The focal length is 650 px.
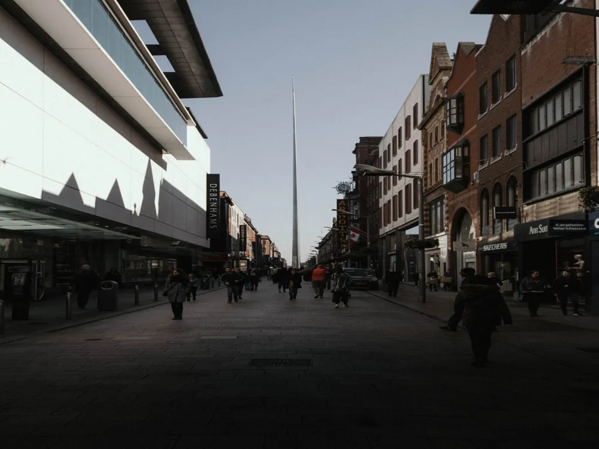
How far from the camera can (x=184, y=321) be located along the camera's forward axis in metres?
17.5

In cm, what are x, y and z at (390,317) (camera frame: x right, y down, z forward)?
(262, 269, 1870)

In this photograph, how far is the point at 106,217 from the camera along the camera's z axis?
3194cm

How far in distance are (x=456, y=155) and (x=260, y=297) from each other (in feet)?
42.6

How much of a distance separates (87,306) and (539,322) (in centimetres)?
1561

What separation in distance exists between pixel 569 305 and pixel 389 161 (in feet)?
128

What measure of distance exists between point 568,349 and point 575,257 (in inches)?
414

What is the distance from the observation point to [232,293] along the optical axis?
85.8ft

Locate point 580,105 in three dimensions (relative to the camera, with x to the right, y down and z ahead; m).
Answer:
(9.14, -3.87, 21.09)

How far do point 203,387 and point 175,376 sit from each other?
3.12 feet

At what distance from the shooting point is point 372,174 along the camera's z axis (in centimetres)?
2577

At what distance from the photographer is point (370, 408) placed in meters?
6.56

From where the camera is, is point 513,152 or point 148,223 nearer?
point 513,152

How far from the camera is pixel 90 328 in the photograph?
15.6 meters

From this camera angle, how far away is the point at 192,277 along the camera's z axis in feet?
96.6

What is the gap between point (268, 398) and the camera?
278 inches

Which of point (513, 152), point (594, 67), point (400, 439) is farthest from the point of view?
point (513, 152)

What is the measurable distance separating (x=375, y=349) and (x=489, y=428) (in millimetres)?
5591

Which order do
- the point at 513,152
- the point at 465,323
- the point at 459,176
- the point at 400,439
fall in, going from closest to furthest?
1. the point at 400,439
2. the point at 465,323
3. the point at 513,152
4. the point at 459,176

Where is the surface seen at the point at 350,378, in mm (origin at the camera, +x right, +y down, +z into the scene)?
(651, 1984, 8328)

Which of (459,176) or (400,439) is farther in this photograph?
(459,176)

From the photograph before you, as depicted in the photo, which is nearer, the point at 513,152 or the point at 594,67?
the point at 594,67

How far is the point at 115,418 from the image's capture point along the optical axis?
20.1 ft
